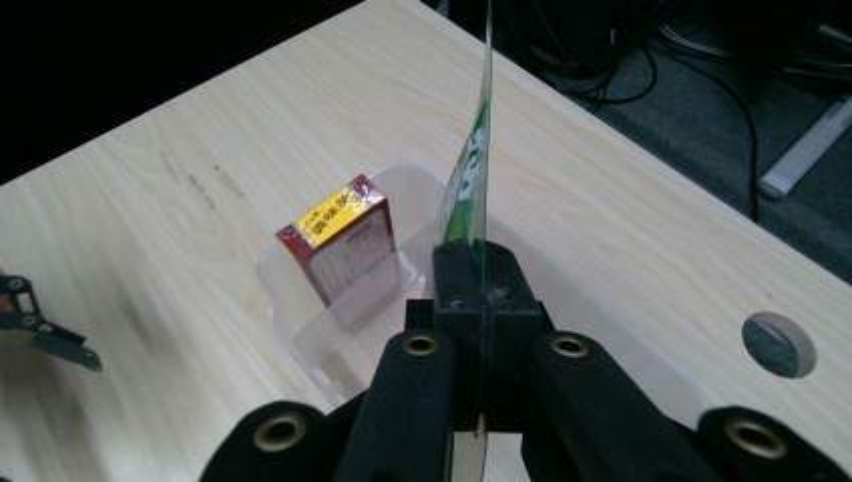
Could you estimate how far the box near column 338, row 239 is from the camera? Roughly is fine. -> 9 in.
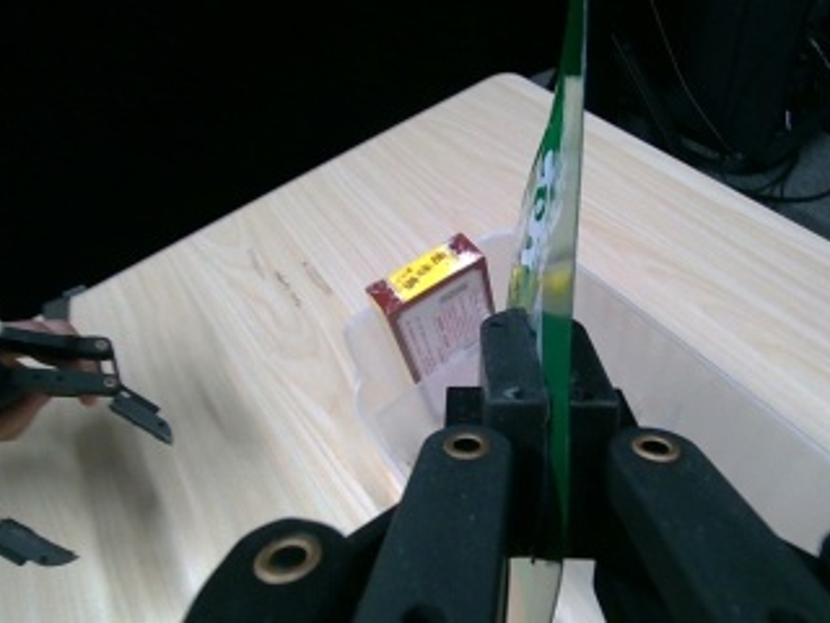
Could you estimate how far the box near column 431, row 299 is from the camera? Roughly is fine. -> 11 in.
